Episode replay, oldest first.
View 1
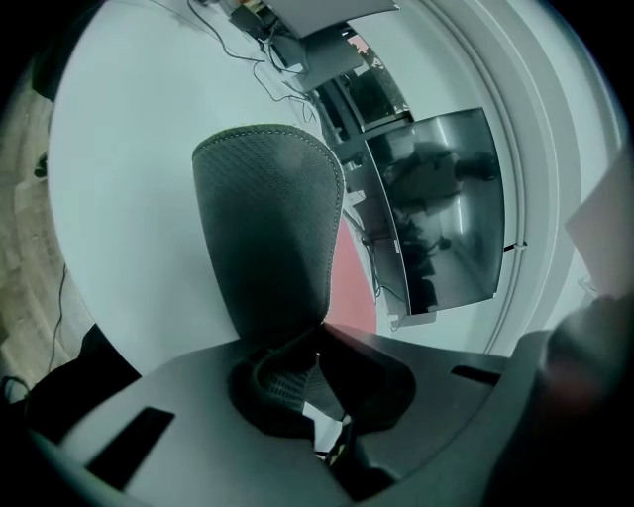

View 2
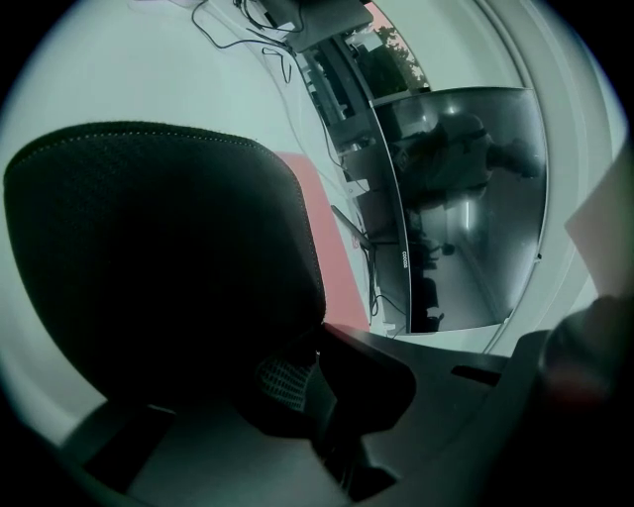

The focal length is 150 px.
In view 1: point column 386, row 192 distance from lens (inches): 14.6
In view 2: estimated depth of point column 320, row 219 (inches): 8.4
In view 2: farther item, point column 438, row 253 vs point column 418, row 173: point column 438, row 253
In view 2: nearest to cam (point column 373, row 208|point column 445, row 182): point column 445, row 182
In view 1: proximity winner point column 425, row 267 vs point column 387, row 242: point column 425, row 267
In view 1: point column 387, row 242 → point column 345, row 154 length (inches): 22.5
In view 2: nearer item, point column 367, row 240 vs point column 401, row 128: point column 401, row 128
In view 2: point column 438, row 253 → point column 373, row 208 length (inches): 7.9
